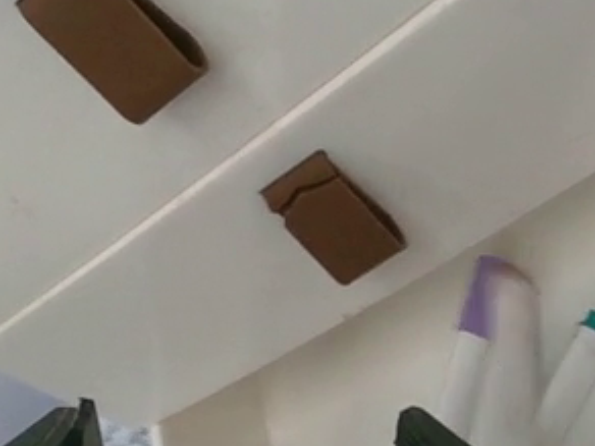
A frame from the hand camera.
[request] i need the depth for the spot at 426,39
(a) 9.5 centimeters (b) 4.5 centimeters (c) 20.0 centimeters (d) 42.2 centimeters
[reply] c
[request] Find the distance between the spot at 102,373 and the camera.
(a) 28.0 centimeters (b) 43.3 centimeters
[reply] a
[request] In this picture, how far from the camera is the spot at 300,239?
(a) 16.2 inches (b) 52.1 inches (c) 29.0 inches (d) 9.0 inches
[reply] d
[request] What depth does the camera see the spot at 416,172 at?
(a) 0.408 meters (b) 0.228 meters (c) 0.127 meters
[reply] b
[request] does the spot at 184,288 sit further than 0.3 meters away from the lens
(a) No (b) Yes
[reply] a
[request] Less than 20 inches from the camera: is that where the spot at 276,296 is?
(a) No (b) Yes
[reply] b
